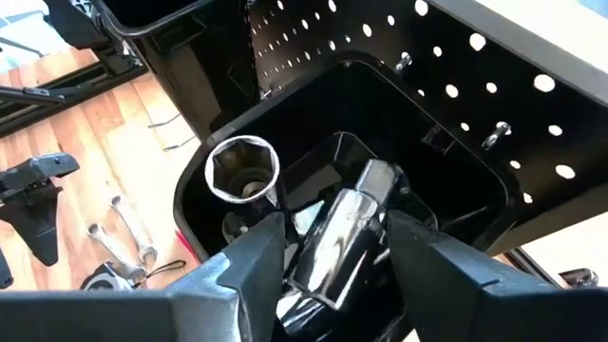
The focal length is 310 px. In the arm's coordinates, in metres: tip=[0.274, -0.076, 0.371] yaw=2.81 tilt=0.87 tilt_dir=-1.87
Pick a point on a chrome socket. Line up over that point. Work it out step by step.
Chrome socket: at (347, 228)
Going straight down, the gripper lands at: (338, 232)
Offset right in the image: about 0.003 m
Offset up in the image: about 0.001 m
Image right, in the arm's axes = (cos(yaw), sin(yaw)) = (cos(2.81), sin(2.81)) = (-0.946, 0.326)
Image up, in the arm's axes = (-sin(yaw), cos(yaw)) = (-0.326, -0.946)
Move = offset right * image right + offset up * image up = 0.003 * (-0.946, 0.326) + 0.001 * (-0.326, -0.946) = (-0.003, 0.000) m
Goal = tip + move = (0.274, -0.076) + (-0.003, 0.000) = (0.271, -0.076) m
Length of the move = sqrt((-0.003)^2 + 0.000^2) = 0.003 m
Lined up before the move (within 0.02 m)? 0.003 < 0.02, so yes
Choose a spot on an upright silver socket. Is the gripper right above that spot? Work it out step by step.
Upright silver socket: at (241, 171)
Going straight down, the gripper lands at: (338, 232)
Offset right in the image: about -0.039 m
Offset up in the image: about 0.026 m
Image right, in the arm's axes = (cos(yaw), sin(yaw)) = (cos(2.81), sin(2.81)) = (-0.946, 0.326)
Image up, in the arm's axes = (-sin(yaw), cos(yaw)) = (-0.326, -0.946)
Move = offset right * image right + offset up * image up = -0.039 * (-0.946, 0.326) + 0.026 * (-0.326, -0.946) = (0.028, -0.037) m
Goal = tip + move = (0.274, -0.076) + (0.028, -0.037) = (0.302, -0.113) m
Length of the move = sqrt(0.028^2 + (-0.037)^2) = 0.046 m
Lined up (within 0.02 m)? 0.046 >= 0.02, so no
